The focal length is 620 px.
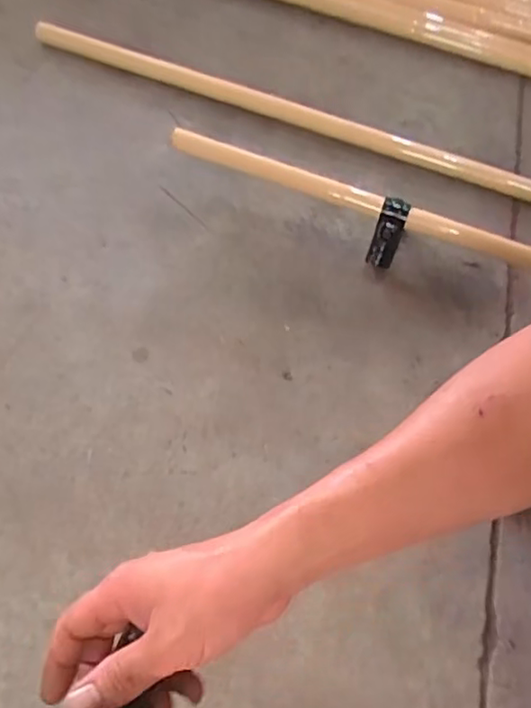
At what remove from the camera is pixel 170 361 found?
704 mm

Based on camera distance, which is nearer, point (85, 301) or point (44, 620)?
point (44, 620)

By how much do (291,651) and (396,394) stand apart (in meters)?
0.303

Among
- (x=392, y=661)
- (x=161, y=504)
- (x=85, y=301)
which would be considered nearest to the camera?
(x=392, y=661)

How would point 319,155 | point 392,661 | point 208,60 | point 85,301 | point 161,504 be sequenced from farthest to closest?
point 208,60
point 319,155
point 85,301
point 161,504
point 392,661

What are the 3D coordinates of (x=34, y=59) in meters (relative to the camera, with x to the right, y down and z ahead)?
(-0.353, -0.446, 1.018)

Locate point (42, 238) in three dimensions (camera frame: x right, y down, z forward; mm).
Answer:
(-278, -140, 812)

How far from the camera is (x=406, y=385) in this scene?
710 mm

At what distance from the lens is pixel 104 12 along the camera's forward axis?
1123mm

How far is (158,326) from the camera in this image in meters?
0.728

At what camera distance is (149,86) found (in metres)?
0.961

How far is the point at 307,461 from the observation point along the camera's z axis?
0.654 meters

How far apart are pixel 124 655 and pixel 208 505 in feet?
1.016

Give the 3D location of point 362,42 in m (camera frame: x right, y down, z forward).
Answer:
(0.149, -0.463, 0.964)

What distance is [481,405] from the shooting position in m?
0.346

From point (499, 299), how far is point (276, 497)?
0.381 meters

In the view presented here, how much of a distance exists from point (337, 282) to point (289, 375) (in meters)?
0.150

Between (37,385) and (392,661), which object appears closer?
(392,661)

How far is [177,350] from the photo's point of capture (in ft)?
2.331

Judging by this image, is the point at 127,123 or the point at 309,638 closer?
the point at 309,638

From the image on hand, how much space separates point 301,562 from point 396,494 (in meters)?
0.067

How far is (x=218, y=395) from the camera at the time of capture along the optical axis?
68.5cm

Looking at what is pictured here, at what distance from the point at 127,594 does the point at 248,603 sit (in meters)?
0.067
